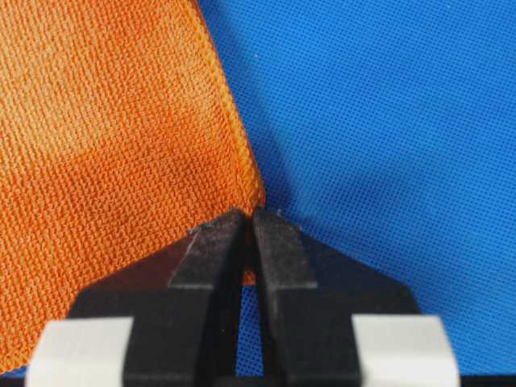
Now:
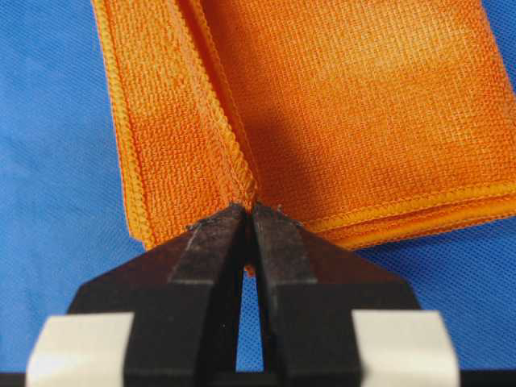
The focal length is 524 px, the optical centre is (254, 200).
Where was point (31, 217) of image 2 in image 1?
out of view
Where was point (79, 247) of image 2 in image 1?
out of view
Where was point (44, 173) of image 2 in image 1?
out of view
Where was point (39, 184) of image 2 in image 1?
out of view
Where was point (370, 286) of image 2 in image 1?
on the gripper
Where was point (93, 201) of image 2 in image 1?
out of view
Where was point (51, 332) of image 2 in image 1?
on the gripper
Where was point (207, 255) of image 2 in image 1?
on the gripper
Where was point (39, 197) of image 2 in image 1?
out of view
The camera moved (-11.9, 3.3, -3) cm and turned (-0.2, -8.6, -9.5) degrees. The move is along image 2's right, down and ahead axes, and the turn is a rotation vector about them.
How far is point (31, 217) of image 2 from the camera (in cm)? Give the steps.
In image 1: out of view, so can't triangulate
Depth ≈ 22.5 cm
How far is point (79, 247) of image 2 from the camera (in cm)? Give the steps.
In image 1: out of view, so can't triangulate
Depth ≈ 22.2 cm
